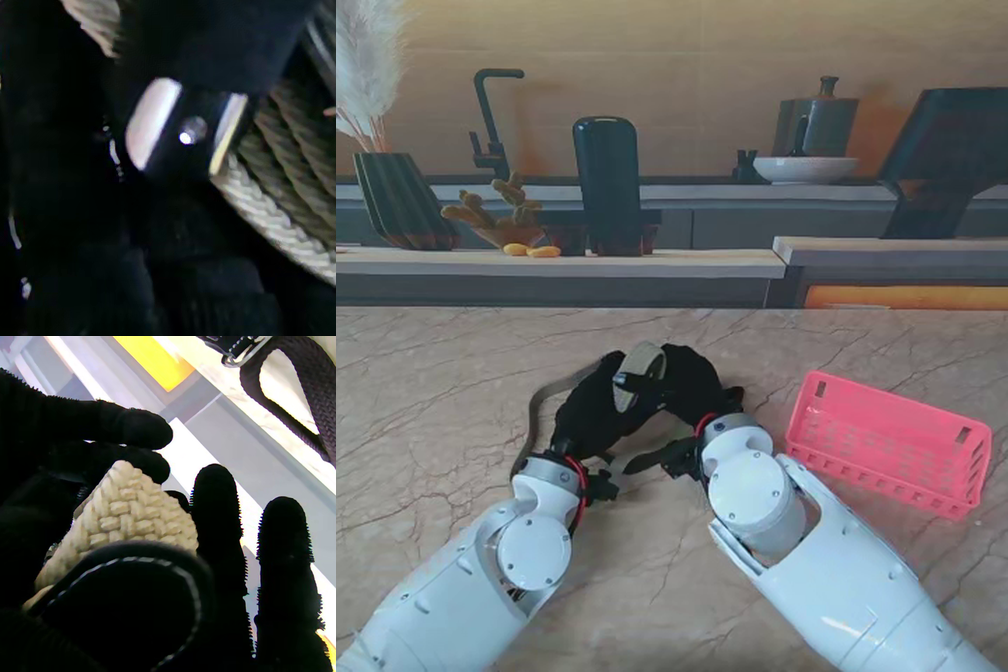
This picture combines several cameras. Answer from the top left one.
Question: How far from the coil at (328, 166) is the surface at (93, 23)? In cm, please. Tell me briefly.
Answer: Between the surface at (93, 23) and the coil at (328, 166), the distance is 4.9 cm.

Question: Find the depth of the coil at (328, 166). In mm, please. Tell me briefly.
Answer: Along the camera's viewing axis, the coil at (328, 166) is 93 mm out.

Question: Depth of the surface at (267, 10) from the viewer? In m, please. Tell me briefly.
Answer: Relative to the camera, the surface at (267, 10) sits at a depth of 0.061 m.

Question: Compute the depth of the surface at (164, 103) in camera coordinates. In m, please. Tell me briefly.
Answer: The distance from the camera to the surface at (164, 103) is 0.070 m.

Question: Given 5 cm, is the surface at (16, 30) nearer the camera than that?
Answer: no

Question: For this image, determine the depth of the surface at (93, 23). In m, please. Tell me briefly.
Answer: The camera is separated from the surface at (93, 23) by 0.092 m.

